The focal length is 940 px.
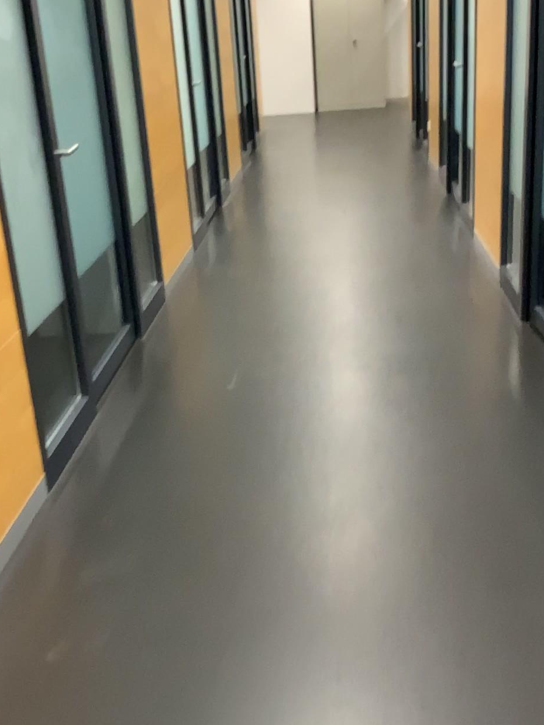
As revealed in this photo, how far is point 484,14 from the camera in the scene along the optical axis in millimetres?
4852

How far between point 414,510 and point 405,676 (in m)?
0.76

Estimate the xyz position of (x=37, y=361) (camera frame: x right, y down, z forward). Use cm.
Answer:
(-76, -1, 304)

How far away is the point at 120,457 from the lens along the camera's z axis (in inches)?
130

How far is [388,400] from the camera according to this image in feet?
11.8

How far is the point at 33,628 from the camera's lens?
2396 millimetres

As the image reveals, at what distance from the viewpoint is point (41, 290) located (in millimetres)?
3132

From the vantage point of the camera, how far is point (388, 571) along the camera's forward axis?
253cm

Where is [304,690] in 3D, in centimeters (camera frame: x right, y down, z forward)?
(7, 73, 211)

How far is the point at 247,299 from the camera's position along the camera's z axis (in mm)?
4934

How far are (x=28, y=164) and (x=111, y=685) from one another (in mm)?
1762

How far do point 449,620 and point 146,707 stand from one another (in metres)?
0.76

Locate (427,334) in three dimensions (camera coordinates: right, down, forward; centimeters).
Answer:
(71, -13, 426)

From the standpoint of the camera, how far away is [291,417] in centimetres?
353

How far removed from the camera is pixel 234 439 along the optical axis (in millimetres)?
3383
